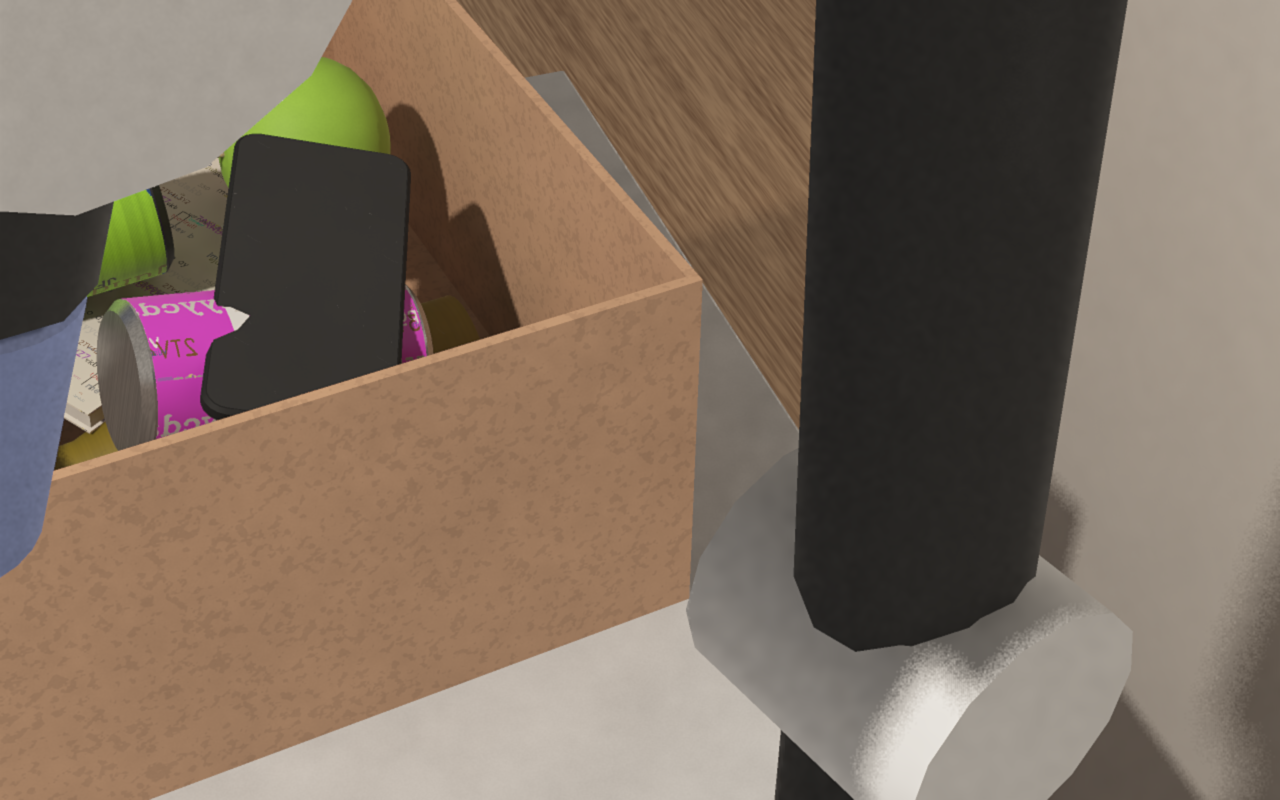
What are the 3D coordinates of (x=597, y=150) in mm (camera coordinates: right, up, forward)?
(-23, 138, 1106)

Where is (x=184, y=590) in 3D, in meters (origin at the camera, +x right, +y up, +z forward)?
(-0.161, -0.067, 0.710)

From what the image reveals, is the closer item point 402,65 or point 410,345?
point 410,345

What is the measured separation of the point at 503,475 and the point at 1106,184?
49.5 centimetres

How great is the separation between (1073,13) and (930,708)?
0.639 ft

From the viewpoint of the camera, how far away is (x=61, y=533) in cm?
66.8

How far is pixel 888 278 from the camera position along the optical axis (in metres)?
0.445

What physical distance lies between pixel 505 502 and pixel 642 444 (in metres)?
0.059

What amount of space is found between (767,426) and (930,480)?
0.453m

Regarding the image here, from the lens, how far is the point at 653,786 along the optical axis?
2.543 ft

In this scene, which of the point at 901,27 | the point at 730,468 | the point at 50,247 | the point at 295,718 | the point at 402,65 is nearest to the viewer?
the point at 50,247

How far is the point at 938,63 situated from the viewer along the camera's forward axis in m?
0.404

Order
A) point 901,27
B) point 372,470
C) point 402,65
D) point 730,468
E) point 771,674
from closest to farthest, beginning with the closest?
point 901,27
point 771,674
point 372,470
point 730,468
point 402,65

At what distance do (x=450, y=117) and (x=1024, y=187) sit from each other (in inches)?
21.36

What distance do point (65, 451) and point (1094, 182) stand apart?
52.9 centimetres

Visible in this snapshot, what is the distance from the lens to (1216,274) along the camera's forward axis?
1027 mm

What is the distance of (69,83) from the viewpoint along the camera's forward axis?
252mm

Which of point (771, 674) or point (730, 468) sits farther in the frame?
point (730, 468)

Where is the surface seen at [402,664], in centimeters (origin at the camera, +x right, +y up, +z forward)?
(-9.3, -10.4, 78.9)

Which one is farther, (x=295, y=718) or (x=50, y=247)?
(x=295, y=718)

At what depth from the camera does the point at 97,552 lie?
2.233 ft

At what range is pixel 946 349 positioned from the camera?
17.85 inches

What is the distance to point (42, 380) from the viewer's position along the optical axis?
297 millimetres
